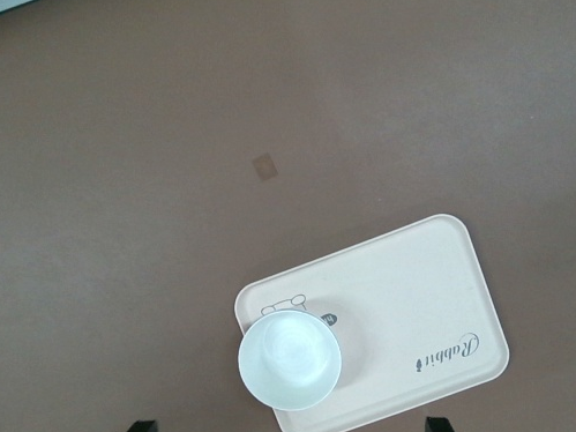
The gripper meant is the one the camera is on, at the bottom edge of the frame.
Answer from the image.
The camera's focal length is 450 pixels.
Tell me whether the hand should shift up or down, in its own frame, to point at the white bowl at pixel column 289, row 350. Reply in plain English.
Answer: To aim directly at the white bowl at pixel column 289, row 350, the end effector must shift, in its own frame, down.
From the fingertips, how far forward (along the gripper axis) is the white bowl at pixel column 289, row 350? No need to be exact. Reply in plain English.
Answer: The approach-axis offset between the TCP and the white bowl at pixel column 289, row 350 is 383 mm.
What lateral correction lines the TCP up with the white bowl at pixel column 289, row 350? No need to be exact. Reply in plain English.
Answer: To be in line with the white bowl at pixel column 289, row 350, the fingertips should slide 31 mm left.
